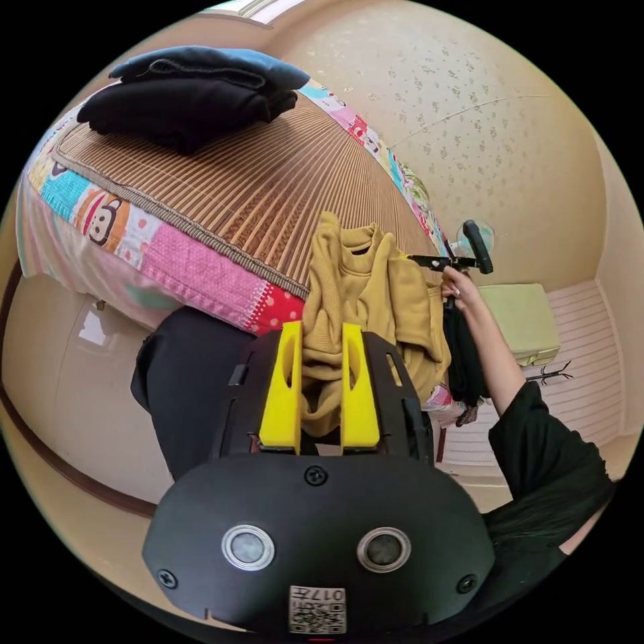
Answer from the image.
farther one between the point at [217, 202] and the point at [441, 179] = point at [441, 179]
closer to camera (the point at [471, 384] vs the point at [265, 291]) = point at [265, 291]
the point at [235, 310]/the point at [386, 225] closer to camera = point at [235, 310]
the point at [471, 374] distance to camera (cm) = 63.5
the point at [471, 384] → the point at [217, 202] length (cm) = 96.3
